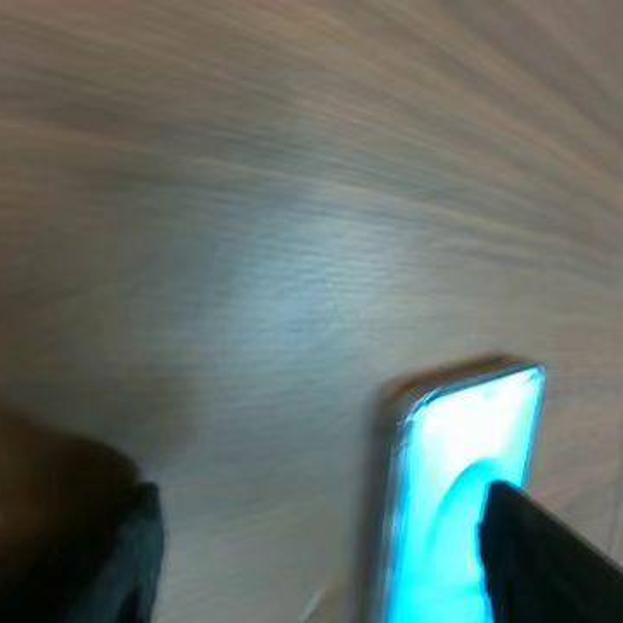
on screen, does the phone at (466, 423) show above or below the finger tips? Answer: Above
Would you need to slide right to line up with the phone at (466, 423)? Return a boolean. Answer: True
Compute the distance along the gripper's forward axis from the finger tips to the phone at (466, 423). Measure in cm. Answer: 5.6
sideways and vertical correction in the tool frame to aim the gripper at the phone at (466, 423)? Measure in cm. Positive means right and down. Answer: 3.9, 2.4
